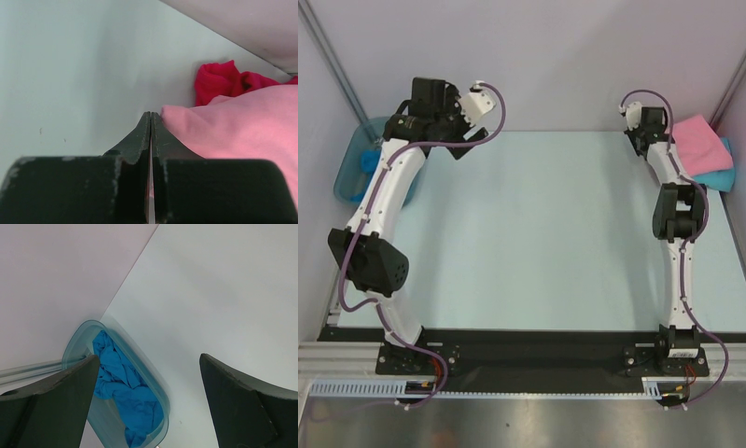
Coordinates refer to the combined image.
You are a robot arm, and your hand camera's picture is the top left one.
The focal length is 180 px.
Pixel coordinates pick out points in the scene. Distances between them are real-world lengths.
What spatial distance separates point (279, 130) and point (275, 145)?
1.7 cm

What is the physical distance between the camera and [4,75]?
0.142m

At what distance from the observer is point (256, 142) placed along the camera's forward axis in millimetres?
187

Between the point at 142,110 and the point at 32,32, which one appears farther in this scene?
the point at 142,110

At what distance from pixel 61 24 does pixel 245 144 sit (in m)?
0.206

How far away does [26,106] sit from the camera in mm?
148

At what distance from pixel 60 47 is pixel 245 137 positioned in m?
0.194

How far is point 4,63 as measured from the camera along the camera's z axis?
0.463ft

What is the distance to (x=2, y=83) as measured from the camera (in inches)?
5.57

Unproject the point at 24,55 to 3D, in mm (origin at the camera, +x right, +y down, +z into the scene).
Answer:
(-103, -47, 146)

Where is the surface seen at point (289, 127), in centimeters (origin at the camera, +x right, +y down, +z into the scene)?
(14.9, 1.5, 19.3)

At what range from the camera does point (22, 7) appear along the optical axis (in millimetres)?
145

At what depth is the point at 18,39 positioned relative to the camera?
144 millimetres

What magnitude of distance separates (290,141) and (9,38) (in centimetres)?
28.2

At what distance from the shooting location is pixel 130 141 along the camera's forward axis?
92 millimetres
